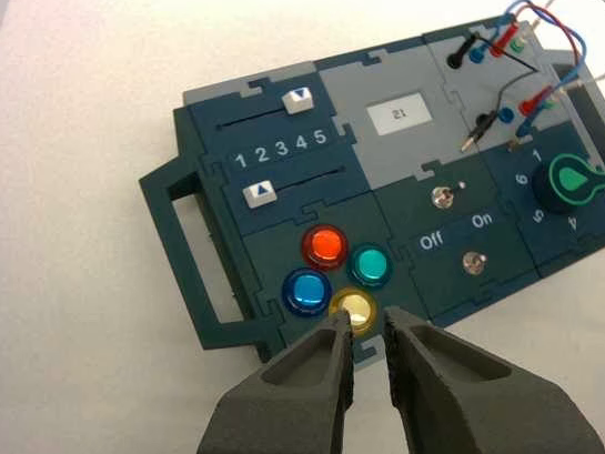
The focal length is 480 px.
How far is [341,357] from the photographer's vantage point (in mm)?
102

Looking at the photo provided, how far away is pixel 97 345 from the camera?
37.1 centimetres

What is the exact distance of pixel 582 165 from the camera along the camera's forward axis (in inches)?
14.40

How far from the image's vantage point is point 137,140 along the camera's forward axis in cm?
41.9

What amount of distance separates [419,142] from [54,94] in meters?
0.30

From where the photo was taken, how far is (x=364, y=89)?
373 millimetres

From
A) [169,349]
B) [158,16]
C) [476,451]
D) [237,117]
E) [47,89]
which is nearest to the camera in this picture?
[476,451]

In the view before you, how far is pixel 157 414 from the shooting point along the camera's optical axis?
36.5cm

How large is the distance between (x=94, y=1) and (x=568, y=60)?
1.408 feet

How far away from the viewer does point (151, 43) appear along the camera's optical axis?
445 millimetres

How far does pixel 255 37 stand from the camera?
18.38 inches

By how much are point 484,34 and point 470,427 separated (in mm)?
413

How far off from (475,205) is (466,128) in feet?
0.22

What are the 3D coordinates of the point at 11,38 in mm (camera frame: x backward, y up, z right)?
(-424, 158, -243)

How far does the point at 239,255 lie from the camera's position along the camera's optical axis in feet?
1.05

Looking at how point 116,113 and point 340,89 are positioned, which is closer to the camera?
point 340,89

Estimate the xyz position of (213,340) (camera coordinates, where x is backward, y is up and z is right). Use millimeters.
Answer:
(-304, -71, -55)

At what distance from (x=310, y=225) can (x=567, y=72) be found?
29.2 cm

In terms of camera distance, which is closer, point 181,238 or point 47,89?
point 181,238

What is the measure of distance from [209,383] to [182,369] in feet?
0.08

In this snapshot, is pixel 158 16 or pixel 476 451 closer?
pixel 476 451

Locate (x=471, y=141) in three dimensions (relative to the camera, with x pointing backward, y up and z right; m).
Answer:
(-0.374, 0.068, 0.134)

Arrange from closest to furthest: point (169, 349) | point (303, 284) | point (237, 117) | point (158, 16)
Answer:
point (303, 284) < point (237, 117) < point (169, 349) < point (158, 16)
